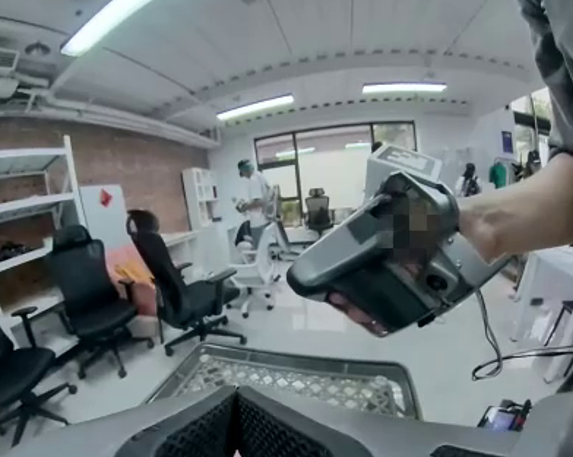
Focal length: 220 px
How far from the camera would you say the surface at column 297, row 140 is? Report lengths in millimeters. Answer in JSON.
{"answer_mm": 4535}
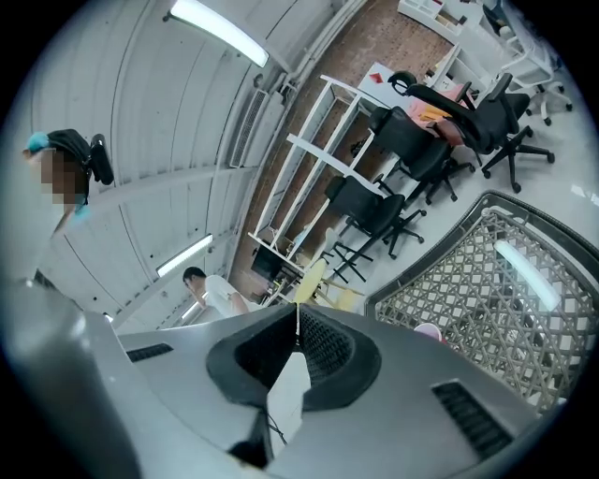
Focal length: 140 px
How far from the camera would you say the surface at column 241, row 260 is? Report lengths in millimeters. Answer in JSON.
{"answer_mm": 4084}
